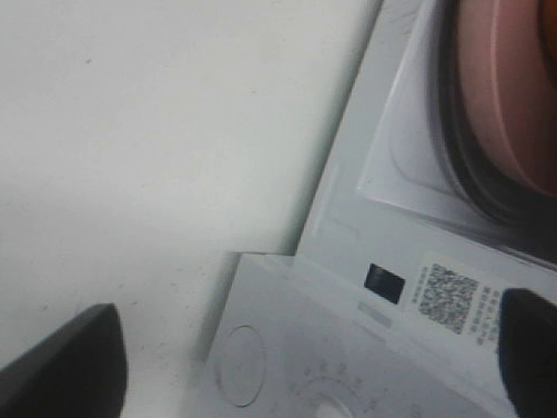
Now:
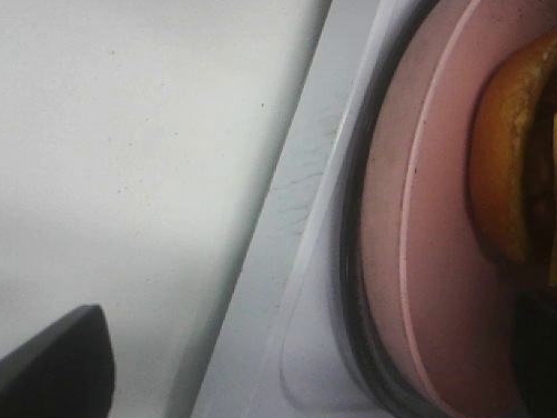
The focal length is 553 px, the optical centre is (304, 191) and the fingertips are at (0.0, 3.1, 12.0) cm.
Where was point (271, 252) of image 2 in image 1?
[384, 53]
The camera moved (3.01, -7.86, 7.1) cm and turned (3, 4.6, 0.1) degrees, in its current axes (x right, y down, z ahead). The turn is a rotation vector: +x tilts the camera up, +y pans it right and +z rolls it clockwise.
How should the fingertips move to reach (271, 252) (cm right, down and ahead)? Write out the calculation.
In image 1: (384, 53)
Lens distortion: small
Without the rotation = (384, 53) rotated by (-3, -4.6, -0.1) degrees = (338, 84)
Parallax in y = 84 - 252 = -168 px
Pixels from centre = 84 - 191 = -107 px
Depth = (focal length * move down - pixels from centre * move ahead) / parallax = (553 * (-7.86) - (-107) * 7.1) / (-168) = (-4346.58 - (-759.7)) / (-168) = -3586.88 / (-168) = 21.4 cm
Right of the camera = (x - centre x) * depth / focal length = (271 - 304) * 21.4 / 553 = -1.3 cm
Down from the camera = (y - centre y) * depth / focal length = (252 - 191) * 21.4 / 553 = 2.4 cm
Offset = (right, down, depth) - fingertips = (-1.3, 2.4, 21.4) - (0.0, 3.1, 12.0) = (-1.3, -0.7, 9.4) cm
Between the fingers? no
